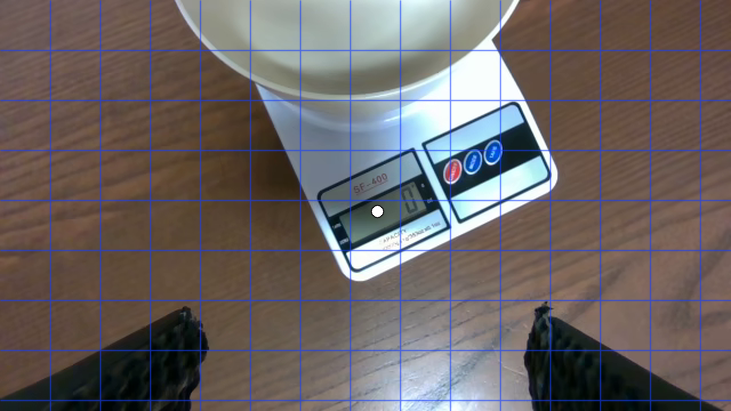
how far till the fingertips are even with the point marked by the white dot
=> Still 13.5 centimeters.
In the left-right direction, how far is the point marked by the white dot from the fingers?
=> It's 0.6 centimeters right.
